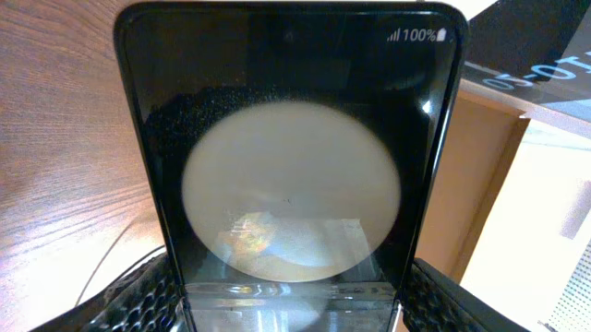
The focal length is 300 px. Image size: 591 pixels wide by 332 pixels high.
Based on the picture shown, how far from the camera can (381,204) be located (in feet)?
0.260

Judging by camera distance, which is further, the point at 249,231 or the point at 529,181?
the point at 529,181

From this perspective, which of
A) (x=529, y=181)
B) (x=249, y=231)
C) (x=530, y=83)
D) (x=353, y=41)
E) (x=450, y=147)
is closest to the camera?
(x=353, y=41)

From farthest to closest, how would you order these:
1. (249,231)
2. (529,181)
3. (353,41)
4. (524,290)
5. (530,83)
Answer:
(524,290)
(529,181)
(530,83)
(249,231)
(353,41)

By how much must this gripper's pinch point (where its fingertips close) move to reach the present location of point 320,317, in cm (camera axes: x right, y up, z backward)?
(0.9, -1.5, -0.1)

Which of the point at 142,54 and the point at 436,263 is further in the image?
the point at 436,263

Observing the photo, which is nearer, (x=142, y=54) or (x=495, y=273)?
(x=142, y=54)

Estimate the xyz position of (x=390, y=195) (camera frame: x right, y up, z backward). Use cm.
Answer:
(2.4, -0.7, -7.8)

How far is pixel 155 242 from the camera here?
19.25 inches

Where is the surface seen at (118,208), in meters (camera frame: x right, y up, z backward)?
(-0.207, -0.049, -0.348)

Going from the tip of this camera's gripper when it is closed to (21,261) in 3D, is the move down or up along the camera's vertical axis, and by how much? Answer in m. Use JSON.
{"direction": "down", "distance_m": 0.043}

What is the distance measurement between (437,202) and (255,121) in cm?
99.6

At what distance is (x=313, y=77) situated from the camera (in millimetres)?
66

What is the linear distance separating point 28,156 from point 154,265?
0.661 ft

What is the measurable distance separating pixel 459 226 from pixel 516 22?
2.045 feet

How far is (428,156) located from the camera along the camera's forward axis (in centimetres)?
7.3

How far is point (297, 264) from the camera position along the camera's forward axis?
88 millimetres

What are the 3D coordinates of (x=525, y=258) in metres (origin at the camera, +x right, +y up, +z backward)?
(1.607, -0.645, -2.074)

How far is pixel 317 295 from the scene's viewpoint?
9.4cm

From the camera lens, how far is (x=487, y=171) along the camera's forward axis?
0.928 meters

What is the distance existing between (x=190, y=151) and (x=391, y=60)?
50 mm

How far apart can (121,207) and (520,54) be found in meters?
0.823

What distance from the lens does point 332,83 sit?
0.066m

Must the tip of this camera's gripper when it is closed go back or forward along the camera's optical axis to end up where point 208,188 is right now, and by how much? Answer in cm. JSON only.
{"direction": "back", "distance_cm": 1.9}

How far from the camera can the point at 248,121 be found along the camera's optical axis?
0.069 metres

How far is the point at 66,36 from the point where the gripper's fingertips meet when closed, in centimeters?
23.1

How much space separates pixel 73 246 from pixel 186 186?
0.299 m
